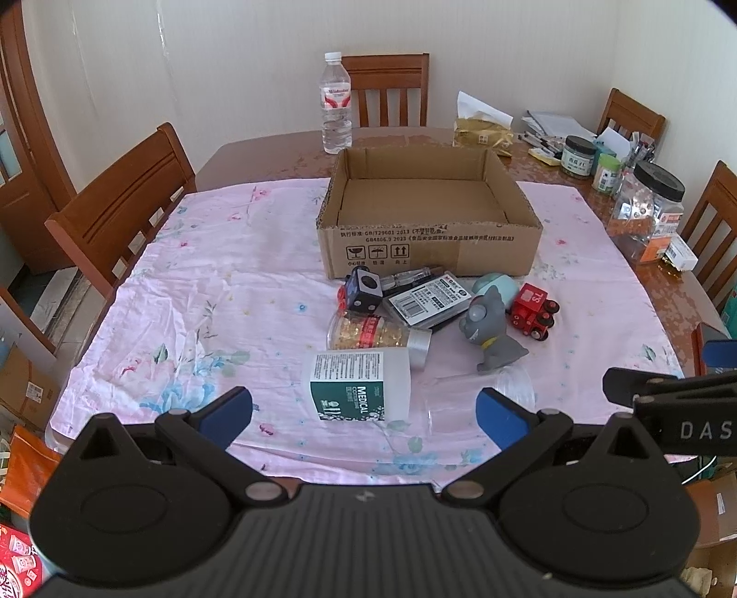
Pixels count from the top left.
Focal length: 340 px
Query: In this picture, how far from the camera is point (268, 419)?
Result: 289 millimetres
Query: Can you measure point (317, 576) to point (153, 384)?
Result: 354 millimetres
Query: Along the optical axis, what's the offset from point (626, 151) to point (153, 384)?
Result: -671 millimetres
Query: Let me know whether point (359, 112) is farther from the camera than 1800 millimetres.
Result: Nope
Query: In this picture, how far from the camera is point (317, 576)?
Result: 38 millimetres
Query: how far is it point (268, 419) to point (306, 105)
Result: 1373 millimetres
